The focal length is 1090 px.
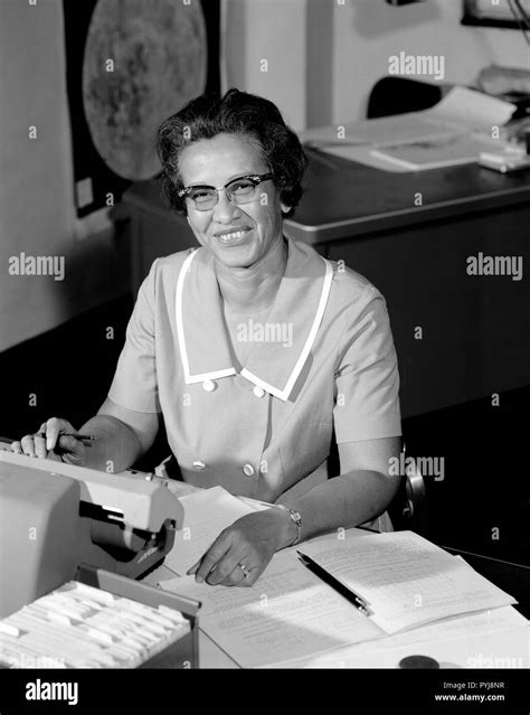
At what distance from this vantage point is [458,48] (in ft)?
17.5

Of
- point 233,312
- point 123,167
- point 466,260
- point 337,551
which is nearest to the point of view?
point 337,551

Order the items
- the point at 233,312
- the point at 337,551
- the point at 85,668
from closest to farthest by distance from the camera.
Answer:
the point at 85,668, the point at 337,551, the point at 233,312

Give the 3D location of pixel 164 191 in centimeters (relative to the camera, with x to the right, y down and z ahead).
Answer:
(-20, -33, 219)

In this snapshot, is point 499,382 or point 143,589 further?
point 499,382

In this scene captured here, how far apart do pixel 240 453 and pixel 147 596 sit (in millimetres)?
861

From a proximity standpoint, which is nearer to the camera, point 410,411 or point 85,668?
point 85,668

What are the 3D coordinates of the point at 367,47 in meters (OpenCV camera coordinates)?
(0.52, -1.59, 5.56)

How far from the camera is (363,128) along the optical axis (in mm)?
4410

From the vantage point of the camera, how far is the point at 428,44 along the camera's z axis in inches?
214

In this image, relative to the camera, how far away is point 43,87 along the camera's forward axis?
446 centimetres

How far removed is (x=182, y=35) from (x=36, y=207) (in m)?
1.22

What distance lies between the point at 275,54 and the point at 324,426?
372 cm

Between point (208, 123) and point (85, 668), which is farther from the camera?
point (208, 123)

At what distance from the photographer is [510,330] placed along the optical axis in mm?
3914

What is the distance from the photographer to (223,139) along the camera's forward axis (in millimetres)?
2008

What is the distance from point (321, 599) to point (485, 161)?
8.54 feet

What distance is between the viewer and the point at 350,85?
5637mm

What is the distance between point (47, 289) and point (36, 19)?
3.67 ft

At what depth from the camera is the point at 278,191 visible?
6.92ft

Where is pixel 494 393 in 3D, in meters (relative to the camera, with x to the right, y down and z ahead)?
(0.85, 0.13, 4.02)

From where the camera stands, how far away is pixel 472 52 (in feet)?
17.3

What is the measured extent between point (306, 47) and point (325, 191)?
2.16m
